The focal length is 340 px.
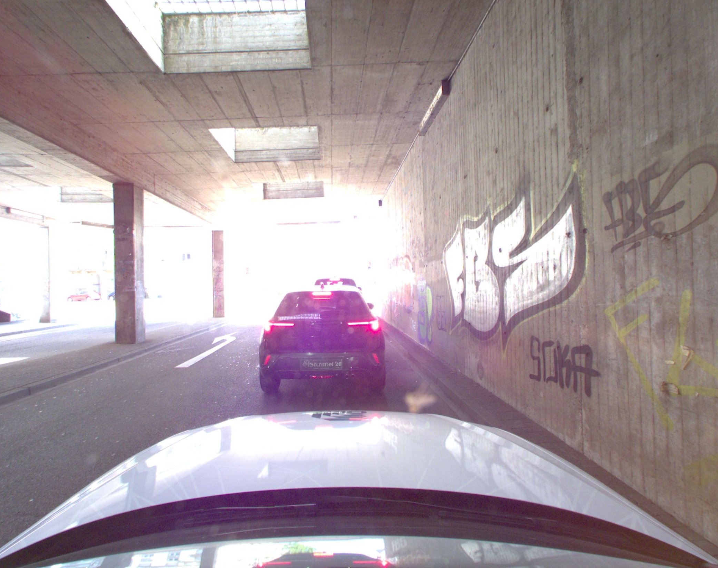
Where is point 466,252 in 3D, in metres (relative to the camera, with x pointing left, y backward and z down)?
(-1.62, -5.29, -0.48)

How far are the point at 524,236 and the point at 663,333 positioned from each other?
1.70 meters

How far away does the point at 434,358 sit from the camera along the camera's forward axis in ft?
21.6

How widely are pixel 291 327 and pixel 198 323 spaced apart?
9851mm

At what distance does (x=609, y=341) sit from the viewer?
2651 mm

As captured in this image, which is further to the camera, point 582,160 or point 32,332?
point 32,332

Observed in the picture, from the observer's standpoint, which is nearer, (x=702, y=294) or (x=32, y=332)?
(x=702, y=294)

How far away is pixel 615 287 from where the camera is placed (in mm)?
2598

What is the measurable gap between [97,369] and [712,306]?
25.9 feet

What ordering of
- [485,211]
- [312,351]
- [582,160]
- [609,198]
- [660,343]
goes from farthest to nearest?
[485,211]
[312,351]
[582,160]
[609,198]
[660,343]

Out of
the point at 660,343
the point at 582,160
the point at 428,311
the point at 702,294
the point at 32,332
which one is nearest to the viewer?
the point at 702,294

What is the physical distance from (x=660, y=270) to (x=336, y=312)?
3194 millimetres

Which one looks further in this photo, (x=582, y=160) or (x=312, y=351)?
(x=312, y=351)

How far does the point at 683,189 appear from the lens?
2126mm

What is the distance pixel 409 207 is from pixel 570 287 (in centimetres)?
622

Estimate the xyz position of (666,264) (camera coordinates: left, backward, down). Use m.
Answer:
(-1.88, -2.22, -0.11)

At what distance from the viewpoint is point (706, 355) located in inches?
79.2

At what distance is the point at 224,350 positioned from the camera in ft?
25.8

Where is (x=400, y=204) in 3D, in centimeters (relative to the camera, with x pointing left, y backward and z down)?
(-117, -1005, -231)

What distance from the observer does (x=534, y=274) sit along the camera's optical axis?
11.7 feet

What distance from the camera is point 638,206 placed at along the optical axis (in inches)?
93.9

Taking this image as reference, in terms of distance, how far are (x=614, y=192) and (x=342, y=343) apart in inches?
123

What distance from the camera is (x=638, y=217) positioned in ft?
7.85
